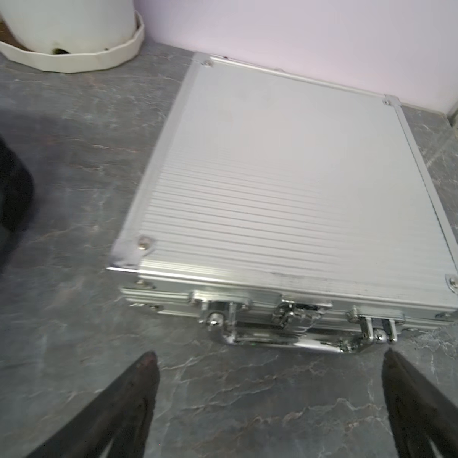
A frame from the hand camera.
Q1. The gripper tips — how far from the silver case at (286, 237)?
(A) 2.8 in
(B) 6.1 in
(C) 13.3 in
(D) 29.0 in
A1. (A) 2.8 in

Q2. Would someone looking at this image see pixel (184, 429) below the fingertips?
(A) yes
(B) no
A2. (A) yes

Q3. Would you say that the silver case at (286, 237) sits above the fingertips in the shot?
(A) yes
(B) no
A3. (A) yes

